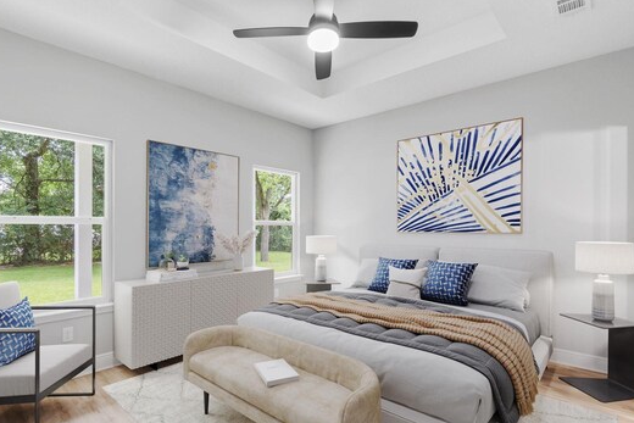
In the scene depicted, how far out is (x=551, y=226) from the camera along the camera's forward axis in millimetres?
3625

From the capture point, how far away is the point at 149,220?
359cm

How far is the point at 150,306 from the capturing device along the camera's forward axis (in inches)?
125

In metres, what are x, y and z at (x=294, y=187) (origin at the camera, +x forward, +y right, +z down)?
(5.42, -0.34, -0.35)

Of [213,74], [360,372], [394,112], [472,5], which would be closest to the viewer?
[360,372]

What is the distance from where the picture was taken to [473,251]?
3.93 m

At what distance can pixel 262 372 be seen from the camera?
2.10m

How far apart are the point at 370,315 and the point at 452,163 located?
228cm

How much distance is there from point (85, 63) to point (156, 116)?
72cm

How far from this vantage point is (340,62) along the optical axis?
3.93 meters

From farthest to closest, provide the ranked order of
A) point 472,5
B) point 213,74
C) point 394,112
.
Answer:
point 394,112 > point 213,74 > point 472,5

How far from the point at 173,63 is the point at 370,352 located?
2.93m

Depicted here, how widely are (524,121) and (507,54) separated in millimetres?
770

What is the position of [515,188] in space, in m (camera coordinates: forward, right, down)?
(3.82, 1.96, -0.22)

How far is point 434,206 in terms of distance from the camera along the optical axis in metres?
4.35

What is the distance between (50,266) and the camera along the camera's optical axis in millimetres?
3074

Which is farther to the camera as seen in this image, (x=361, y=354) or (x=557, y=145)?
(x=557, y=145)

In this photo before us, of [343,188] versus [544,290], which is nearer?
[544,290]

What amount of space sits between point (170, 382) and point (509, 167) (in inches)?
148

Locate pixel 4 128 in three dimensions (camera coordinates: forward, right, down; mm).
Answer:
(2797, -2438, -644)

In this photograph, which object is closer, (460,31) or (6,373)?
(6,373)

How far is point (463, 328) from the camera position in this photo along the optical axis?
2377 millimetres

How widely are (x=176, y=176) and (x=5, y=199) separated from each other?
56.7 inches
